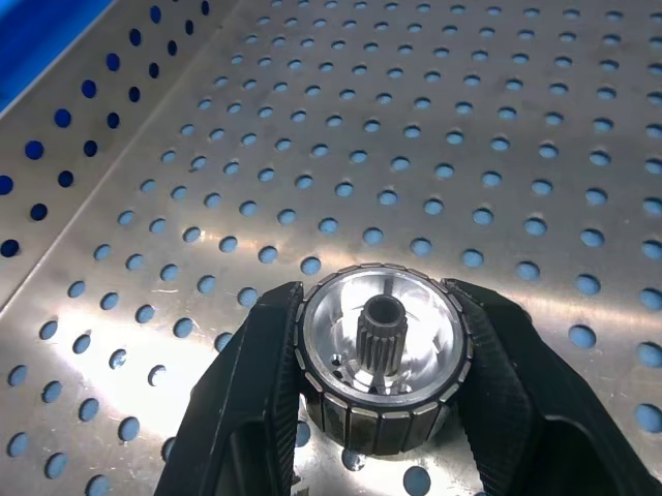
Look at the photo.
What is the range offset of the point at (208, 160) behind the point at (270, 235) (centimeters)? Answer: 2.3
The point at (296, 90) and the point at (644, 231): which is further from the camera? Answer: point at (296, 90)
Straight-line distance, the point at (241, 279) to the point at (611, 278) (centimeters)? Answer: 11.3
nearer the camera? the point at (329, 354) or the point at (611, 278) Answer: point at (329, 354)
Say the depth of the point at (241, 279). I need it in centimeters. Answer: 13.8
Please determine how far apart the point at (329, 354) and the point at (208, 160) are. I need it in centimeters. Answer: 11.5
